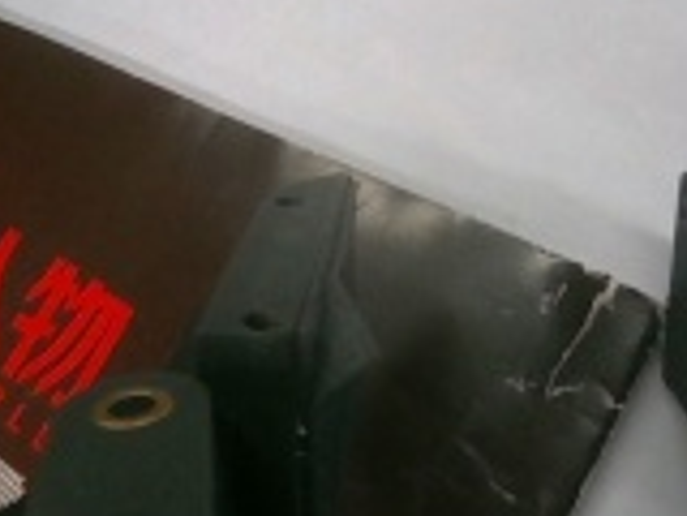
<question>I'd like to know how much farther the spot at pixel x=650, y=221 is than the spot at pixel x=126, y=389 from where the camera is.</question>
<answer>My estimate is 45 mm.</answer>
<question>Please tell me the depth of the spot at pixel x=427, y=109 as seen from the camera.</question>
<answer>Somewhere near 133 mm.</answer>
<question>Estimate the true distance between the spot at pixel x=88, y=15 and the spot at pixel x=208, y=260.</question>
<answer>I get 73 mm.</answer>
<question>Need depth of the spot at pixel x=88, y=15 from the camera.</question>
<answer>That's 168 mm.</answer>
